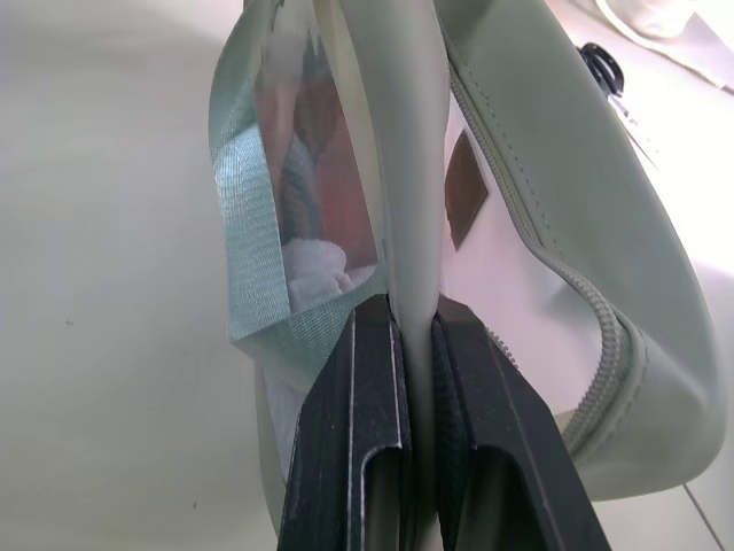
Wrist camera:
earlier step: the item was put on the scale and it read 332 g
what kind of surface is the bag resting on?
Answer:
a plain, pale, smooth surface
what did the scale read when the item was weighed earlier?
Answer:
the scale read 332 g.
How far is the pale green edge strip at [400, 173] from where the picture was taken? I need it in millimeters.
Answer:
83
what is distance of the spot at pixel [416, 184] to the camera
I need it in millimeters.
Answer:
83
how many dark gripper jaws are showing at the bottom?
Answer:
there are two dark gripper jaws.
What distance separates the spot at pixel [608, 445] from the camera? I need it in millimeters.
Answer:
78
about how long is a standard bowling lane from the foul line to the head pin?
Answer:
it's about 60 feet, or roughly 18.3 metres.
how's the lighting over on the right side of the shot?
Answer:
very bright, a bit washed out
